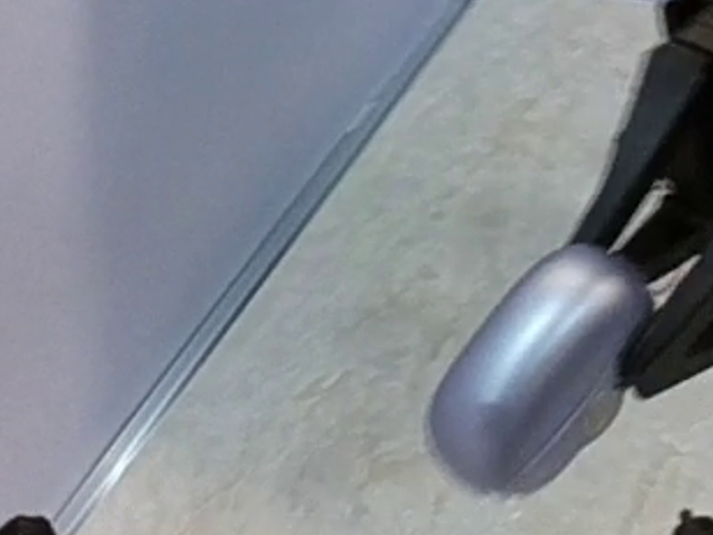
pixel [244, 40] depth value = 67cm
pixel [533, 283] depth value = 17cm
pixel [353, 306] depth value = 65cm
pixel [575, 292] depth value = 16cm
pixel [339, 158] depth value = 78cm
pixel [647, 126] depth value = 19cm
